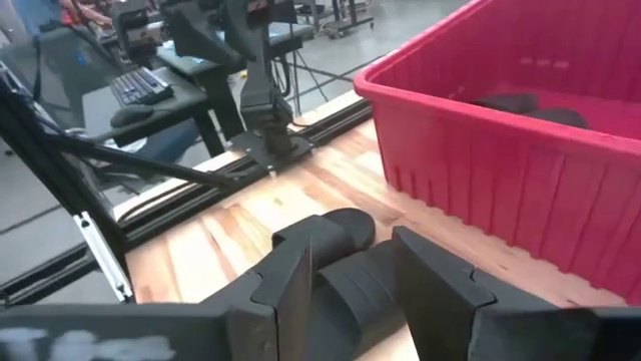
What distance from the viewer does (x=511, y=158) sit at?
0.348m

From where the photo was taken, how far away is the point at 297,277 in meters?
0.076

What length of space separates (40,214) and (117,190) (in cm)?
130.2

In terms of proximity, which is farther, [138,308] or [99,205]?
[99,205]

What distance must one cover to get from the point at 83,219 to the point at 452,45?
2.241 feet

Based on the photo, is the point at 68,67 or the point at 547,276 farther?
the point at 68,67

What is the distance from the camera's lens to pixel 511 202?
15.35 inches

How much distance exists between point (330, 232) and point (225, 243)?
0.681 ft

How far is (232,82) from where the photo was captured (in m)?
1.040

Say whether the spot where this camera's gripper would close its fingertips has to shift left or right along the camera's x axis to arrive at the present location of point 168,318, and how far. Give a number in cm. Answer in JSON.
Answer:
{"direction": "left", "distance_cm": 2.7}

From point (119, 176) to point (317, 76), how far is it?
8.359 feet

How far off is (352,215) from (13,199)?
134.84 inches

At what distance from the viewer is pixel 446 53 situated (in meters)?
0.574

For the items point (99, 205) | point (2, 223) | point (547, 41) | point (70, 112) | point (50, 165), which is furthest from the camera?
point (2, 223)

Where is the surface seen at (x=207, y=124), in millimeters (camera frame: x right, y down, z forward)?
(-535, -269, 1521)

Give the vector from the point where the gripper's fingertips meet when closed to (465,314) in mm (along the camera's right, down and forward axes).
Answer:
(17, 7, -47)

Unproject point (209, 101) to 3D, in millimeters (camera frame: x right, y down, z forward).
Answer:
(-356, -255, 1029)

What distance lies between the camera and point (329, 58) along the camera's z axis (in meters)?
3.990

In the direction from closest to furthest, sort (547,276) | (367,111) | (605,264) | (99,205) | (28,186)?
(605,264), (547,276), (99,205), (367,111), (28,186)

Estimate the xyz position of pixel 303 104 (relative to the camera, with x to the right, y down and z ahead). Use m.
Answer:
(-0.172, -0.739, 3.113)

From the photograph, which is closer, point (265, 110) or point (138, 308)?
point (138, 308)

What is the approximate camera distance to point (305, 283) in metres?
0.091

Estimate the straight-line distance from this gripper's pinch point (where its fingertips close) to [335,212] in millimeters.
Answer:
401

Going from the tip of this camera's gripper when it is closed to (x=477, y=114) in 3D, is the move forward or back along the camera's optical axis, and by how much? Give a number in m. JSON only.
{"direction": "forward", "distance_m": 0.226}

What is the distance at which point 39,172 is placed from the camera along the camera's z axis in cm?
45.9

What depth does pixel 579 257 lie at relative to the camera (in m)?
0.363

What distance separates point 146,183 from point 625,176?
175.7 centimetres
